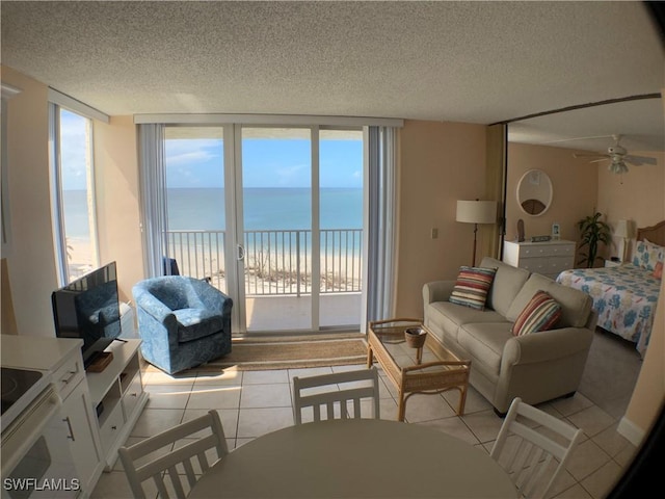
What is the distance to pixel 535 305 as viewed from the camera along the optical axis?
279cm

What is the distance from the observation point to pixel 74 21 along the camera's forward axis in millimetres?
1555

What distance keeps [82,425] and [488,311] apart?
3.30 metres

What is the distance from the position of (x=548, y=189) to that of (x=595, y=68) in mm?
3514

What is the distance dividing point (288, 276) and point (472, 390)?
3.14 meters

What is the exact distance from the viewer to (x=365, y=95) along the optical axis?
2.79 meters

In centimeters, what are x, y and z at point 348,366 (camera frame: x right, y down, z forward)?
(16, 113, 341)

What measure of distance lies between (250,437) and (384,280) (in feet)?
7.32

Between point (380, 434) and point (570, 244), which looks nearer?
point (380, 434)

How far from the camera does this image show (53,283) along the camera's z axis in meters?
2.49

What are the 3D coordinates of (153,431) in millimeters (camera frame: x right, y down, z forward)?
(-1225, 1247, 2422)

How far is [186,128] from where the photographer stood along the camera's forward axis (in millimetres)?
3789

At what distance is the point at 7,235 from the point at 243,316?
255 cm

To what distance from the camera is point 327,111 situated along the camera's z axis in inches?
135

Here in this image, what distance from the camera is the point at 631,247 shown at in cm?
416

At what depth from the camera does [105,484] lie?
196cm

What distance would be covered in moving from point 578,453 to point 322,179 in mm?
3153

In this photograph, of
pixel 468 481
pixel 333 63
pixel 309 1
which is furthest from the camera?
pixel 333 63

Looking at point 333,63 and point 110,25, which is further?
point 333,63

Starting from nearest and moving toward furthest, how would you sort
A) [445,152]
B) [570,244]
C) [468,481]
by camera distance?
[468,481], [445,152], [570,244]

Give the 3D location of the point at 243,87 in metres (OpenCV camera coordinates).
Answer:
(-0.65, -1.19, 2.61)

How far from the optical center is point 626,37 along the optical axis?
159 cm

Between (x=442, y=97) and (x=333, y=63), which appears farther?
(x=442, y=97)
